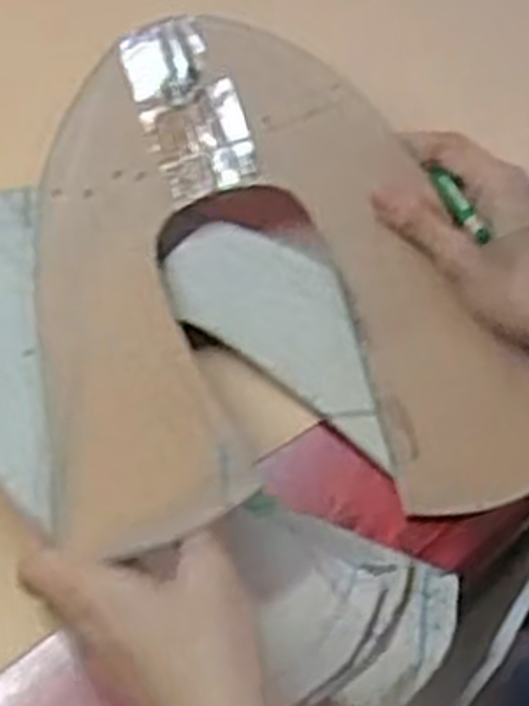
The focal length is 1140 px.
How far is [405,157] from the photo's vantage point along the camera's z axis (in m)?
0.536

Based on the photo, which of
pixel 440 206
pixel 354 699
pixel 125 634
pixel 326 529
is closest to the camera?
pixel 125 634

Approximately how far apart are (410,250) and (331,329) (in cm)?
5.1

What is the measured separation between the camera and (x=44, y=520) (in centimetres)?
45.2

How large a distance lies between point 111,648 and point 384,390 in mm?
184

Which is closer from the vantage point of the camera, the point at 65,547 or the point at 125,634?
the point at 125,634

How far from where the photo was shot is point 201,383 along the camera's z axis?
0.515 meters

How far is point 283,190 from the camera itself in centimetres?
55.7

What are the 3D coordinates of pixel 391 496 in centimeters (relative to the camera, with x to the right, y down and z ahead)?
(5.5, 6.2, 49.4)

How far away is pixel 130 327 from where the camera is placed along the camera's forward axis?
53.0 centimetres

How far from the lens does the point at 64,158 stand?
564 mm

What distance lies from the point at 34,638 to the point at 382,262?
0.226m

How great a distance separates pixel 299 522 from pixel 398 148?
18.2 centimetres

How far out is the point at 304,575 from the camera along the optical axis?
0.454 meters

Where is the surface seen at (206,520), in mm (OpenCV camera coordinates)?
(-22, 64, 432)

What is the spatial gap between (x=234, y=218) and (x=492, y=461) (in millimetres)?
171

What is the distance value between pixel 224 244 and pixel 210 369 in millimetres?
65

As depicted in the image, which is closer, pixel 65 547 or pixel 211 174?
pixel 65 547

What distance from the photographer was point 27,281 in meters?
0.537

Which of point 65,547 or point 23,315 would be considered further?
point 23,315

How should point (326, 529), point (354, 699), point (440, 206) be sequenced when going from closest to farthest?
1. point (354, 699)
2. point (326, 529)
3. point (440, 206)

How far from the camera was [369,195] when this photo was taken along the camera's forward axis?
542mm

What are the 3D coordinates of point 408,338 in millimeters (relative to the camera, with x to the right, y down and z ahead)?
(65, -7, 515)
